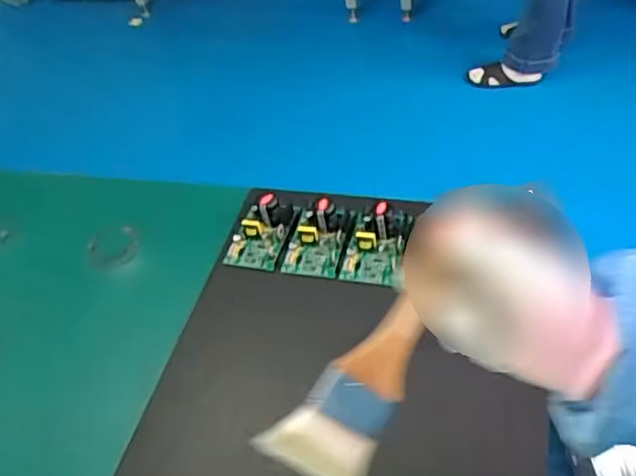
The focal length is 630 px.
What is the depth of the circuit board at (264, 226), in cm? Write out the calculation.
Endpoints: (274, 192), (244, 267)
Physical span ≈ 10.3 cm
Apparent span = √((274 - 244)² + (267 - 192)²) = 81 px
Distance = focal length · physical span / apparent span = 630 · 10.3 / 81 = 80.1 cm
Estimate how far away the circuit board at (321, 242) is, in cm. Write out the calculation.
Endpoints: (329, 197), (306, 276)
Physical span ≈ 10.2 cm
Apparent span = √((329 - 306)² + (276 - 197)²) = 82 px
Distance = focal length · physical span / apparent span = 630 · 10.2 / 82 = 78.4 cm
